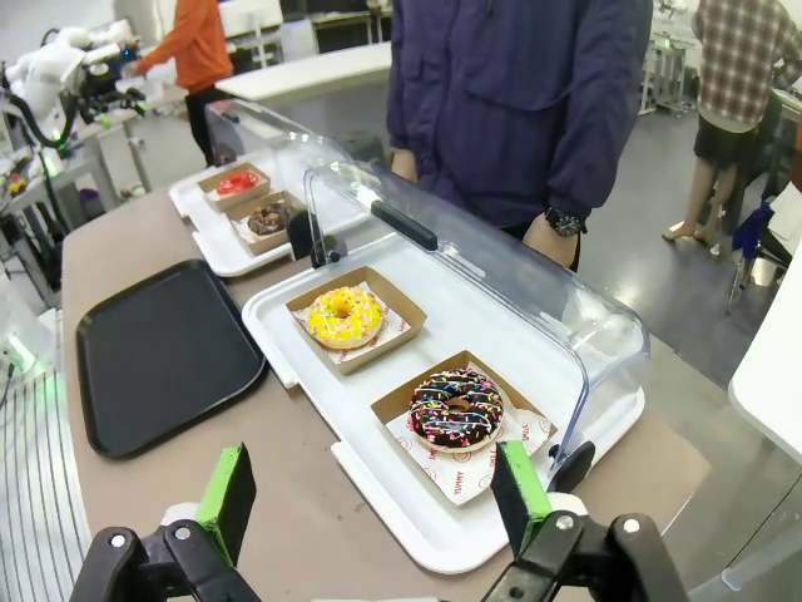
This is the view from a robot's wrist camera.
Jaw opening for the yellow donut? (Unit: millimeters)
It measures about 93 millimetres.

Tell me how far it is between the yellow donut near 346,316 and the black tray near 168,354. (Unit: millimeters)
I get 260 millimetres.

